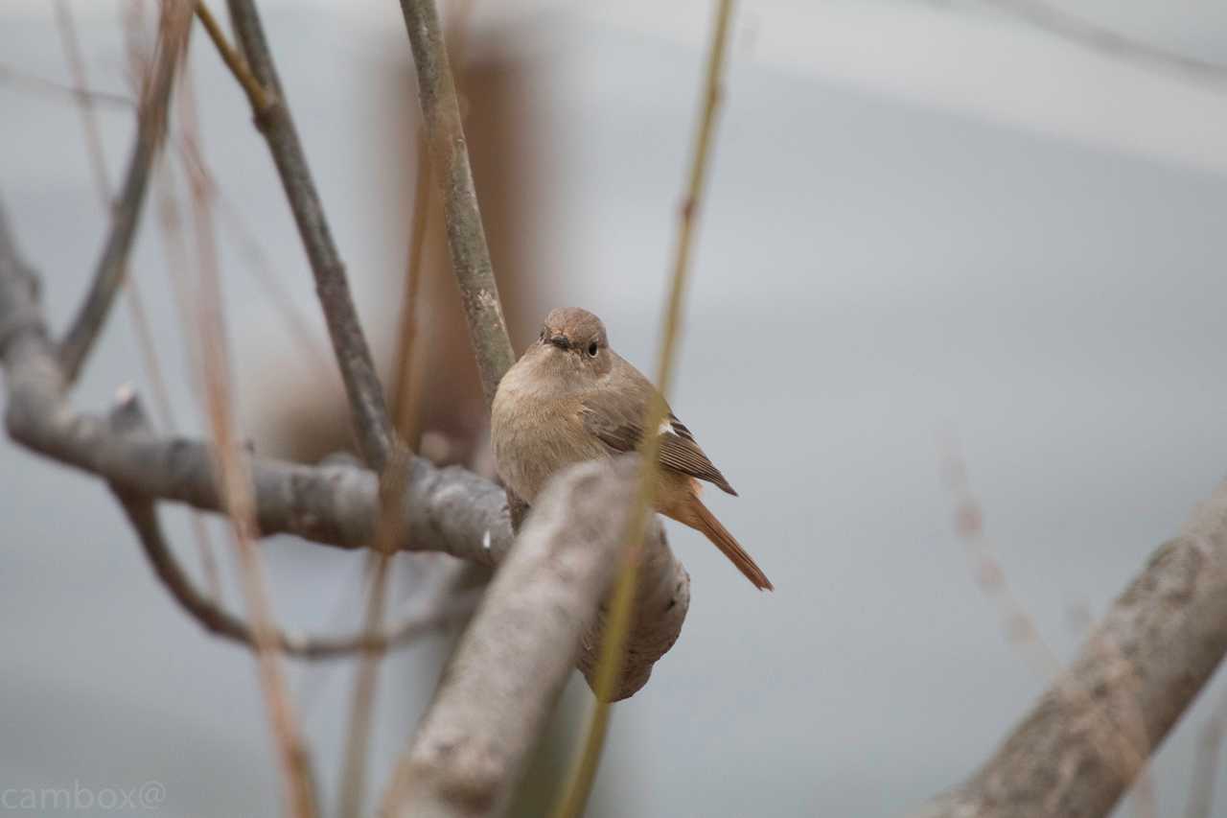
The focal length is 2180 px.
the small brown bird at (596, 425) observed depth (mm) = 815
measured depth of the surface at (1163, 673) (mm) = 438
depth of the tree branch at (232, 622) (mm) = 792
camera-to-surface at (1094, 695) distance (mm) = 429
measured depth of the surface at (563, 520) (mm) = 438
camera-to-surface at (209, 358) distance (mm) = 436
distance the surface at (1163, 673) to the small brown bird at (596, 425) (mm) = 398
